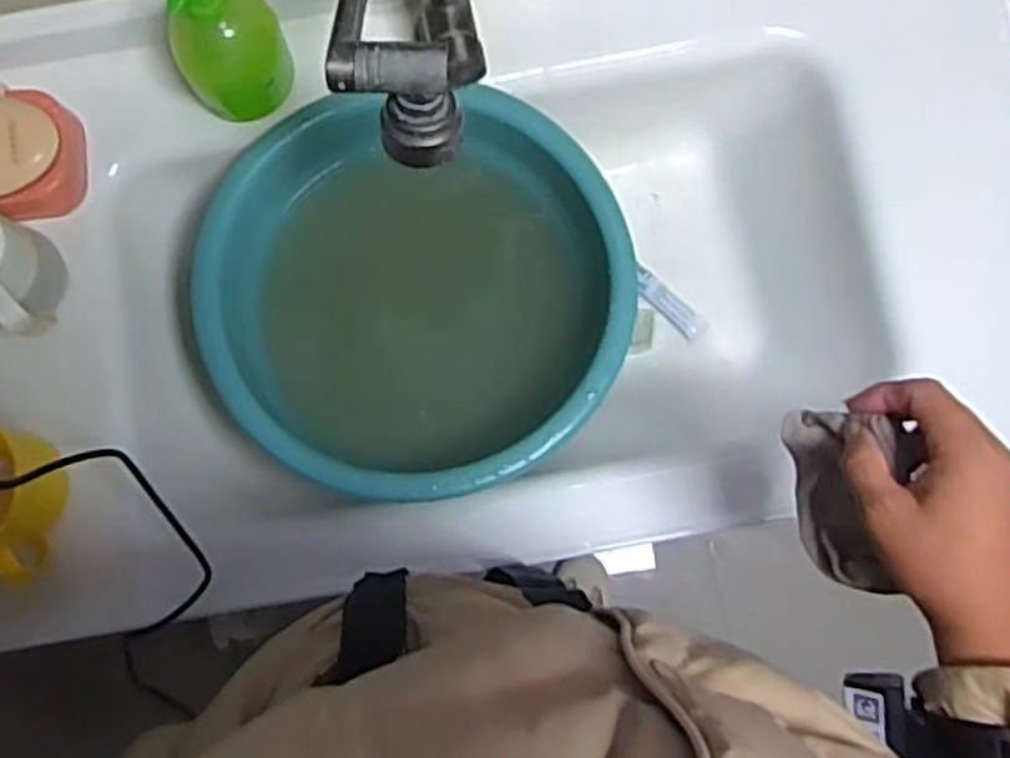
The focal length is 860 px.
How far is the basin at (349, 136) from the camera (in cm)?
74.6
